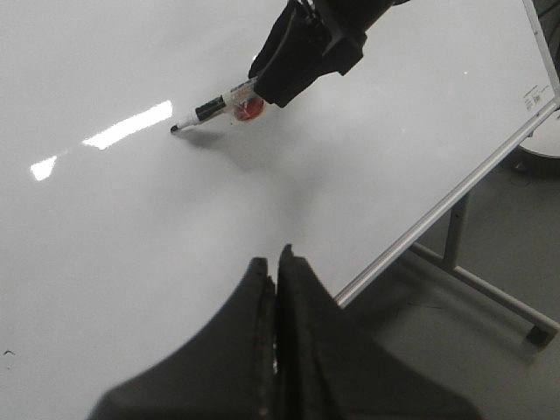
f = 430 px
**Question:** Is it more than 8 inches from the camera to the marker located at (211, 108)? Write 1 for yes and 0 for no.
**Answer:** 1

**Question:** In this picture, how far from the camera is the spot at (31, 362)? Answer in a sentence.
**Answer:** The scene depth at the spot at (31, 362) is 13.0 inches.

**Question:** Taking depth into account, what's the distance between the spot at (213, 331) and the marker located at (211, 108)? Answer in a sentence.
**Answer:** The 3D distance between the spot at (213, 331) and the marker located at (211, 108) comes to 12.1 inches.

